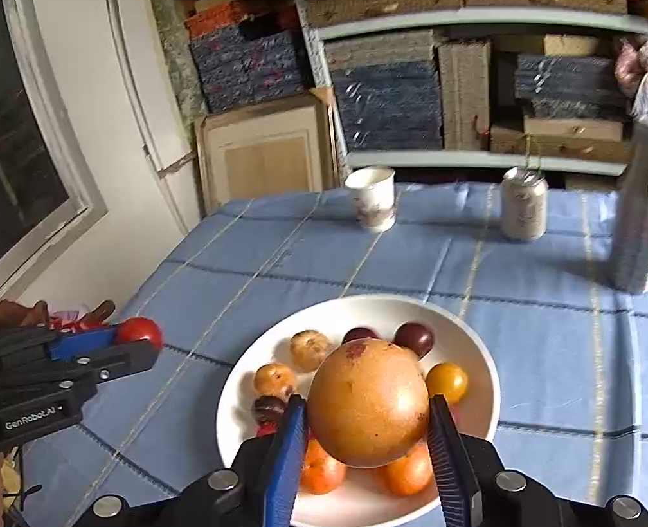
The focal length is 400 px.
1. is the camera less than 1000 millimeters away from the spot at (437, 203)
yes
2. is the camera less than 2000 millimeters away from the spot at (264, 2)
yes
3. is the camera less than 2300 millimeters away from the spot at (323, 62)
yes
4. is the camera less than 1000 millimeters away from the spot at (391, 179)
yes
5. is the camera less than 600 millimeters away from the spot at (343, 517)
yes
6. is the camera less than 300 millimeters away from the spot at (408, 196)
no
